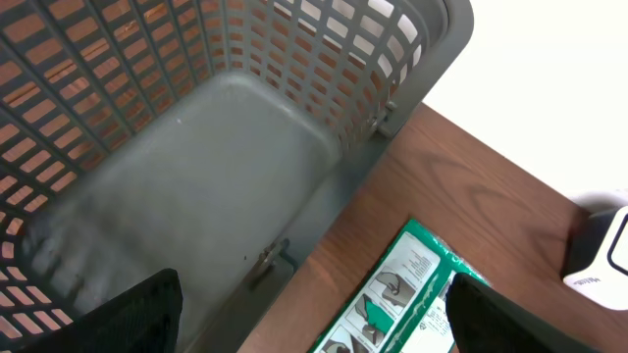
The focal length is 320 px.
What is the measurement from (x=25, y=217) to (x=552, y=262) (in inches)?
27.50

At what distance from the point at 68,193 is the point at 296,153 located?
29.0 centimetres

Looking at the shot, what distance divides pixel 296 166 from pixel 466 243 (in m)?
0.273

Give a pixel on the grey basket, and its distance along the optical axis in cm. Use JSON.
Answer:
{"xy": [226, 147], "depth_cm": 45.0}

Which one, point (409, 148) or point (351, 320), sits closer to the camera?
point (351, 320)

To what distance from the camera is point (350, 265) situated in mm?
426

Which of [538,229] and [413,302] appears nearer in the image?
[413,302]

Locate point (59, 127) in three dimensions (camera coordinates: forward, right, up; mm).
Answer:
(316, -259, 49)

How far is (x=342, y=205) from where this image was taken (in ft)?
0.540

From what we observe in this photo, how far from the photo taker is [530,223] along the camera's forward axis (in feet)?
1.629

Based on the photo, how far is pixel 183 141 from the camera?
442 mm

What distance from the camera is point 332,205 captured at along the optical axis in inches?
6.46

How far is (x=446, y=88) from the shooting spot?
51.9cm

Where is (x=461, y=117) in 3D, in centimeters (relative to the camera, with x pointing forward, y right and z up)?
(54.2, 24.8, 10.2)

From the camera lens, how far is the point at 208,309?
0.371m

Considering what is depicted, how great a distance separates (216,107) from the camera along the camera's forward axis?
0.469m

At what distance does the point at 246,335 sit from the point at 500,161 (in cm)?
53.8

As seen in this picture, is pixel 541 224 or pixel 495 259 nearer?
pixel 495 259
